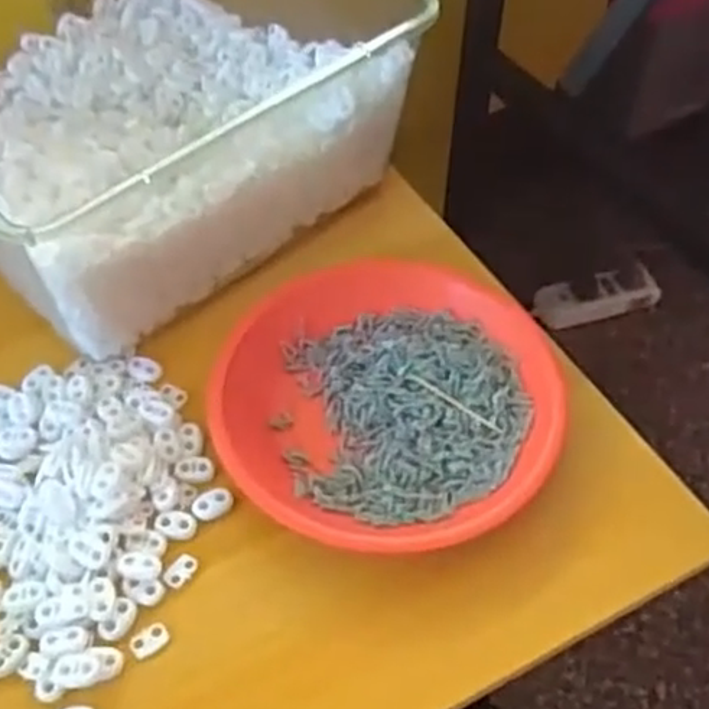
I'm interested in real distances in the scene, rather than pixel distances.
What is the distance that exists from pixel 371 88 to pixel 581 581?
0.312 metres

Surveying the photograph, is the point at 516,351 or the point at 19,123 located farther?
the point at 19,123

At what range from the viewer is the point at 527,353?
53.4 cm

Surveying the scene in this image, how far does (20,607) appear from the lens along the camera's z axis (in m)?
0.442

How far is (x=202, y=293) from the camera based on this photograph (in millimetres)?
563

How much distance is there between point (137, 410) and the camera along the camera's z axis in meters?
0.515

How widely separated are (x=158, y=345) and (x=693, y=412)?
2.664 feet

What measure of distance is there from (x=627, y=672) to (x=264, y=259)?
0.635 meters

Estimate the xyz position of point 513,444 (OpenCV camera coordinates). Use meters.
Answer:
(0.086, 0.049, 0.500)

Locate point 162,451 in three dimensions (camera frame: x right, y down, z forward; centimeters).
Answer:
(-10.8, 5.4, 49.9)

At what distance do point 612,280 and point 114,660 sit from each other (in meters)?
0.958

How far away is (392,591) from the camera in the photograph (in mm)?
462

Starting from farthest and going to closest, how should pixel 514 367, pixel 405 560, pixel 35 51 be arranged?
pixel 35 51
pixel 514 367
pixel 405 560

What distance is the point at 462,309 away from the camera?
21.91 inches

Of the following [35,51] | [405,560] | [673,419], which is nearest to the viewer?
[405,560]

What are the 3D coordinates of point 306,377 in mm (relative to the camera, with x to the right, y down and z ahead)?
(-29, 14, 539)

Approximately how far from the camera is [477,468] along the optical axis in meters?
0.490

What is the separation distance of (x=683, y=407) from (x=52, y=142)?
0.870 m

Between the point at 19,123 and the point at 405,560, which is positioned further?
the point at 19,123

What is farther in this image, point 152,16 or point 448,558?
point 152,16

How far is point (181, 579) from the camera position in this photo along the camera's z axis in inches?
18.15

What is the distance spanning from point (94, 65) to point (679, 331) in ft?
2.857

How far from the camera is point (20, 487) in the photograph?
0.481 meters
